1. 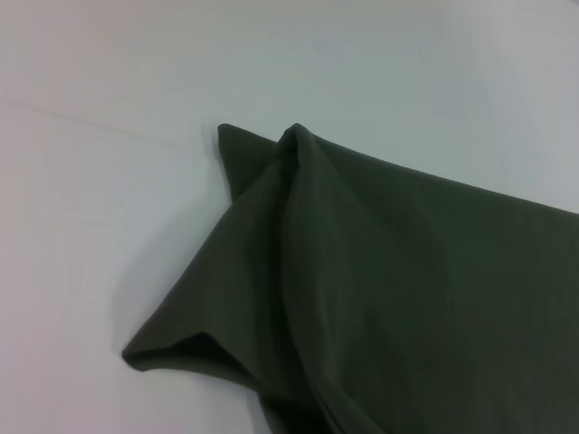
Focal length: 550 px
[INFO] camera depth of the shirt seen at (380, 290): 28.1 centimetres
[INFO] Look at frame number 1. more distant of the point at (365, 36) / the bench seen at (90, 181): the point at (365, 36)
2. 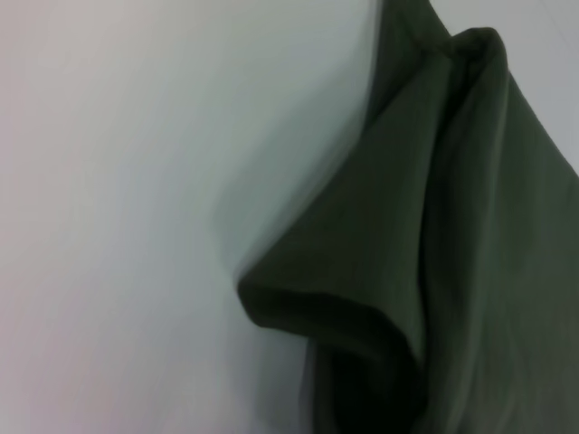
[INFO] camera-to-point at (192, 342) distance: 15.7 centimetres
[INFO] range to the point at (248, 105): 17.7 centimetres
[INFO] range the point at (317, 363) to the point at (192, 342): 5.3 centimetres
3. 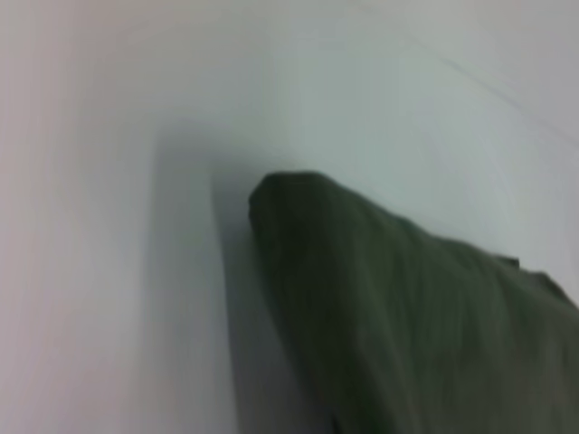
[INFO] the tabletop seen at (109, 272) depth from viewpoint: 18.7 centimetres
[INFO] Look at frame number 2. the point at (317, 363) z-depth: 19.0 centimetres
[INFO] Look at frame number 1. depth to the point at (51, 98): 27.0 centimetres
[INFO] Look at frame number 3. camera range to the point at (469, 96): 43.1 centimetres
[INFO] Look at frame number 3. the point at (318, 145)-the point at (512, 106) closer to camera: the point at (318, 145)
